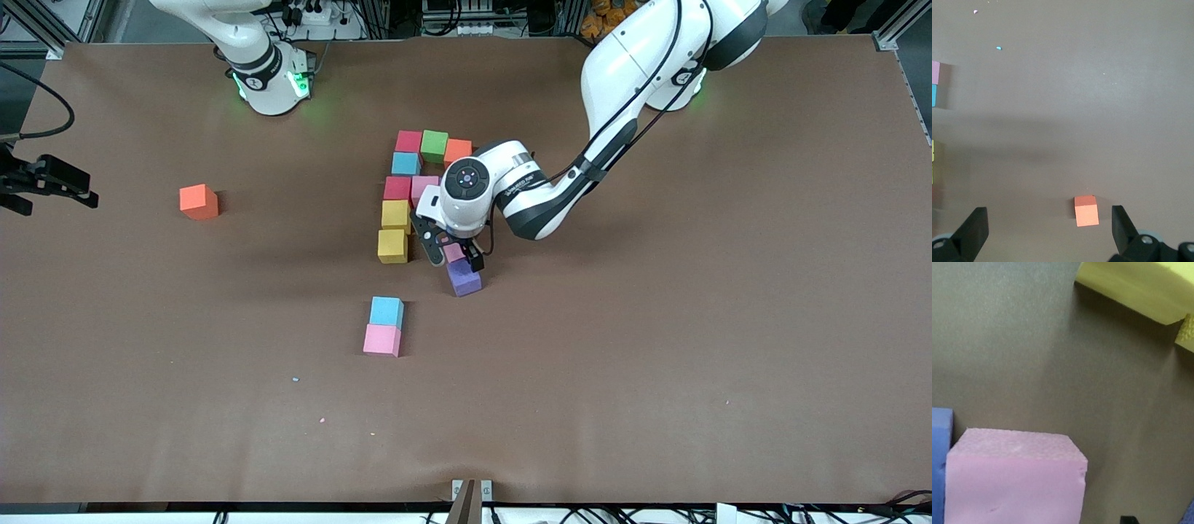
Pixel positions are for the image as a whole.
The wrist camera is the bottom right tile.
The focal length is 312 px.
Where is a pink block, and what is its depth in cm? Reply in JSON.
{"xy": [1010, 511], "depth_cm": 13.2}
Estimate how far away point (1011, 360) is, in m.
0.18
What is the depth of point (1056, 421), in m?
0.19
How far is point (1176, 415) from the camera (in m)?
0.20
